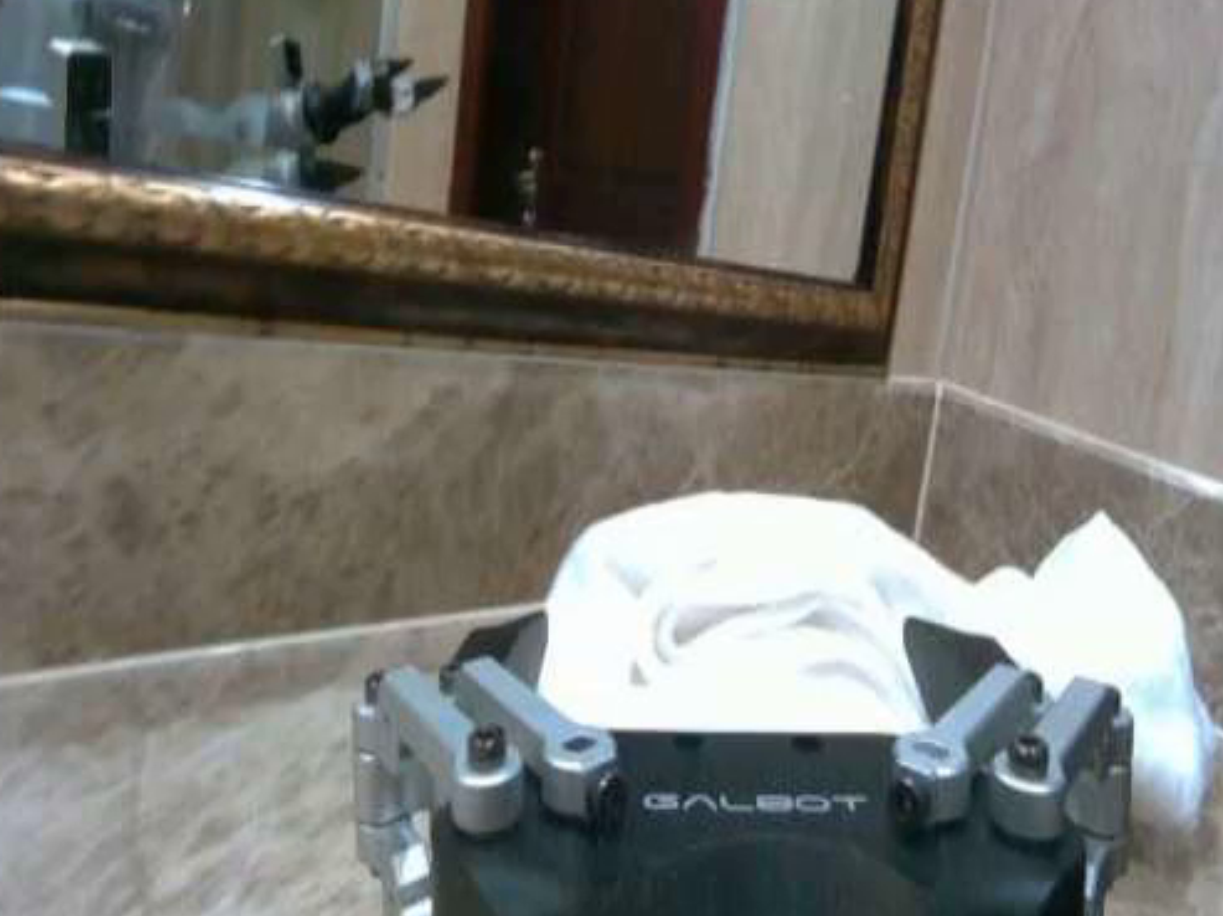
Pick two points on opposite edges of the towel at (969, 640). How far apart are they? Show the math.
Physical size ≈ 33.1 cm
Edge pixels: (558, 566), (1195, 681)
Size in the image = √((1195 - 558)² + (681 - 566)²) = 647 px
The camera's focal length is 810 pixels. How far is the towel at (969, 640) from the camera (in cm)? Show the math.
Distance = focal length × physical size / size in the image = 810 × 33.1 / 647 = 41.4 cm
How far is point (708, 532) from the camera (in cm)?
40.5
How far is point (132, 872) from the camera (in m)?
0.279
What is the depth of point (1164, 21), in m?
0.595
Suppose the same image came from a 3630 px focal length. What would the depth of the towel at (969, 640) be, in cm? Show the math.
Distance = focal length × physical size / size in the image = 3630 × 33.1 / 647 = 185.7 cm
